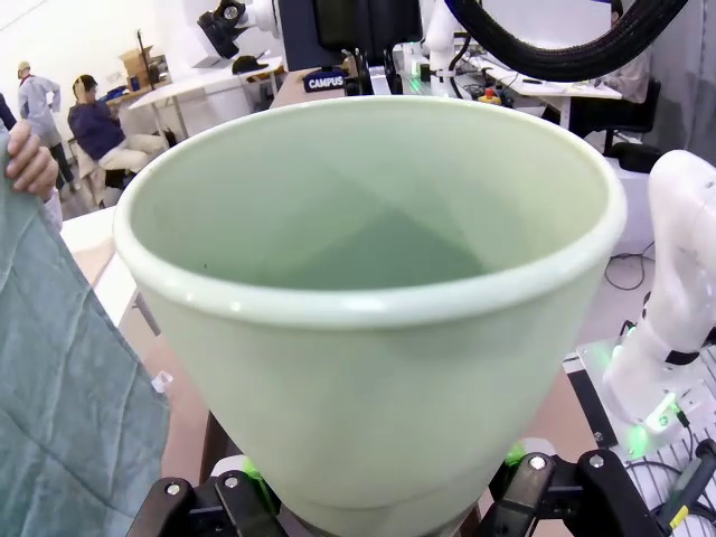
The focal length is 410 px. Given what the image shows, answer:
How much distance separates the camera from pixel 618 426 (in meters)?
0.52

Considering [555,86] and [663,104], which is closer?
[555,86]

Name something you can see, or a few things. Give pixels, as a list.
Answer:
- tumbler (369, 302)

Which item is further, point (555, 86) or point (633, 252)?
point (633, 252)

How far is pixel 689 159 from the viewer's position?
1.246ft

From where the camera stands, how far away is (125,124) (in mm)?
3117

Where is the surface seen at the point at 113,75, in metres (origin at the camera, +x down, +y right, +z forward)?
(-2.001, -2.438, 3.201)

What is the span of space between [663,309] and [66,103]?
5064 millimetres

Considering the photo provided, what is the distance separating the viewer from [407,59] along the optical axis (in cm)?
225.3

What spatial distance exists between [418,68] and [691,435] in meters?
2.30

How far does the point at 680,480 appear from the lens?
0.40 metres

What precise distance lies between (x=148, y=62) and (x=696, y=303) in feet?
13.36

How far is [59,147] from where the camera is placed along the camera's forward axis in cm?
365.9

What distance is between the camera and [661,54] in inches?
91.90

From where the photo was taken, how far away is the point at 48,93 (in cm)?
318.3

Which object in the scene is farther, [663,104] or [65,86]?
[65,86]

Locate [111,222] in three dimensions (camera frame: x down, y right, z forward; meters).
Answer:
(-0.149, -0.683, 0.981)

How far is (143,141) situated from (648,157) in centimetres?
350.1
